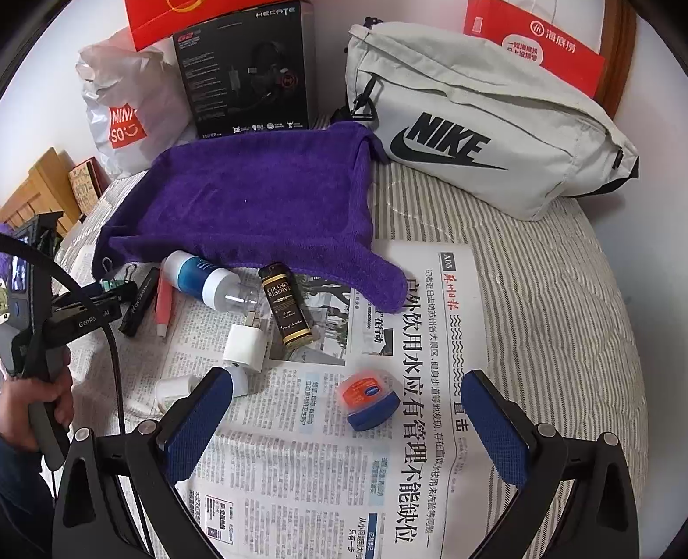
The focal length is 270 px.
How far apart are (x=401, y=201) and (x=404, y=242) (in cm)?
6.9

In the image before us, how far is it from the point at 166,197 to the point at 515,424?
437mm

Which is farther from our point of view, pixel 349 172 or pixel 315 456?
pixel 349 172

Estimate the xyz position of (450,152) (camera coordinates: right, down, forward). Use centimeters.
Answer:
(12.1, -14.7, 26.9)

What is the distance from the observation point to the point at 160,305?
210mm

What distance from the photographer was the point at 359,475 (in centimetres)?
14.6

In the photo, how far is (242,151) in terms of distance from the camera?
1.135 feet

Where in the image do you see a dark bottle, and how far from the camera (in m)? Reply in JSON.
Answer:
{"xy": [289, 304], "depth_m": 0.214}

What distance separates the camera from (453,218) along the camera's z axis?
11.18 inches

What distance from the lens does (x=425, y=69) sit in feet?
0.785

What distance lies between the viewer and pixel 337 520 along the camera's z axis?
0.129 metres

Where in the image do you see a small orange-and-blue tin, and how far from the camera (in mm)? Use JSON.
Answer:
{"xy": [368, 400], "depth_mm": 160}

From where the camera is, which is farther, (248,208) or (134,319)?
(248,208)

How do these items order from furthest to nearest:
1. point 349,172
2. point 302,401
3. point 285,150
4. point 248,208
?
point 285,150, point 349,172, point 248,208, point 302,401

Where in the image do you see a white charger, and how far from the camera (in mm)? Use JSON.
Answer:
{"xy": [244, 345], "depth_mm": 179}

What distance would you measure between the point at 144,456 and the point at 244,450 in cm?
12.9

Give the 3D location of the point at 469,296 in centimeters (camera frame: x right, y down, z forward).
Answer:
(11.0, 1.4, 21.8)

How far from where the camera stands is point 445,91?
23.7 cm

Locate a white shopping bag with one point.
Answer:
(118, 108)

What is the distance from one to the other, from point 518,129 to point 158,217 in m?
0.448

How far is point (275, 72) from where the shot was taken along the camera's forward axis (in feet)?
1.005

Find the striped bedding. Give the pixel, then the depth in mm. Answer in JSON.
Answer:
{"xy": [561, 302], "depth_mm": 221}

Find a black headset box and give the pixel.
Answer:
(249, 69)
